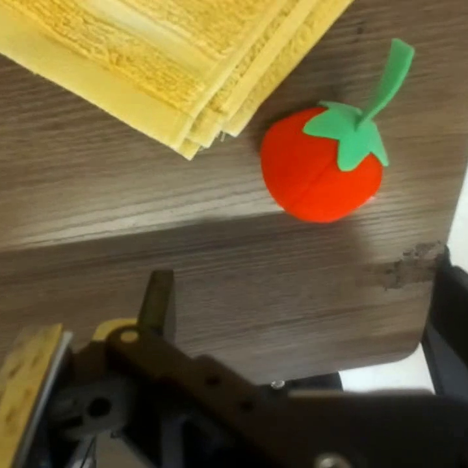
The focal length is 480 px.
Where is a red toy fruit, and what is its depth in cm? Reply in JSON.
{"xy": [306, 171], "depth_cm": 20.9}
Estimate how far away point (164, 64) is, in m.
0.186
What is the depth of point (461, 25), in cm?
20.7
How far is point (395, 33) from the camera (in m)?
0.205
